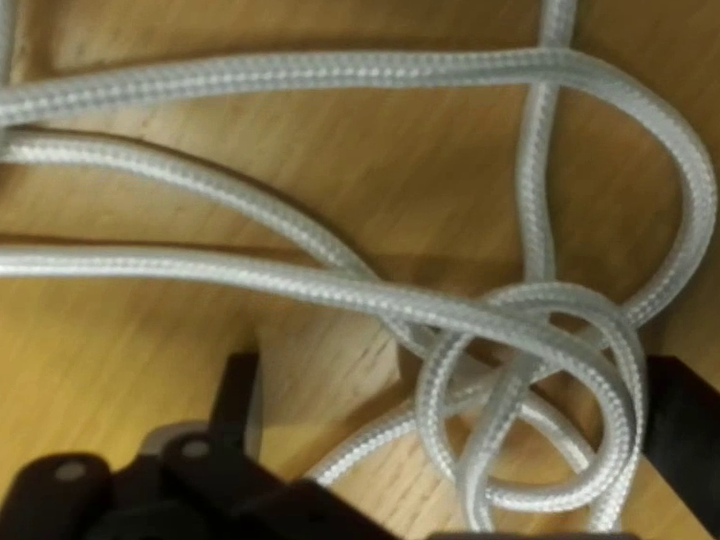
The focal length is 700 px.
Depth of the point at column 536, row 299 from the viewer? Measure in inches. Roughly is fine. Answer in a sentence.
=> The point at column 536, row 299 is at a depth of 6 in.
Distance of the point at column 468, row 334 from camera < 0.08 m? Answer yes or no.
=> no
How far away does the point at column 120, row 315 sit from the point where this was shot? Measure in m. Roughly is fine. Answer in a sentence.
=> The distance between the lens and the point at column 120, row 315 is 0.15 m.
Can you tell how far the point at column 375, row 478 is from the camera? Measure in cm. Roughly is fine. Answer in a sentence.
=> The camera sees the point at column 375, row 478 at a depth of 17 cm.
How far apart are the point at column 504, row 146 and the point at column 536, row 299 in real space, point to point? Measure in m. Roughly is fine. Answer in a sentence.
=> From the point at column 504, row 146 to the point at column 536, row 299 it is 0.03 m.
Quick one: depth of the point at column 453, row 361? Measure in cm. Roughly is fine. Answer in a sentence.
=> The depth of the point at column 453, row 361 is 15 cm.
